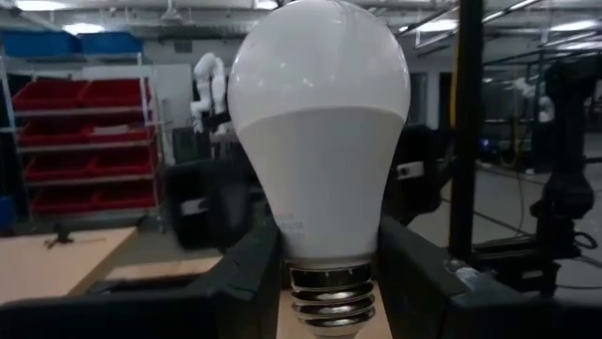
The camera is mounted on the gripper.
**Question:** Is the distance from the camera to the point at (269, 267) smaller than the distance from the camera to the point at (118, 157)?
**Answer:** yes

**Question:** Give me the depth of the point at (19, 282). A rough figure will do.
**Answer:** 68 cm

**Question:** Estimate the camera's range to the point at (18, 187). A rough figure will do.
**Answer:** 312 cm

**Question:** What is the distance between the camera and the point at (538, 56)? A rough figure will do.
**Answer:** 492 cm

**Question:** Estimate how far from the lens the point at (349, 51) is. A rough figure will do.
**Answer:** 9 cm

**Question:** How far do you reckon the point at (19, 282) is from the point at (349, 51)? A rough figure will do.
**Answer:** 90 cm

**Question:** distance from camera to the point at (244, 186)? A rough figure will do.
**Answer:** 21 cm

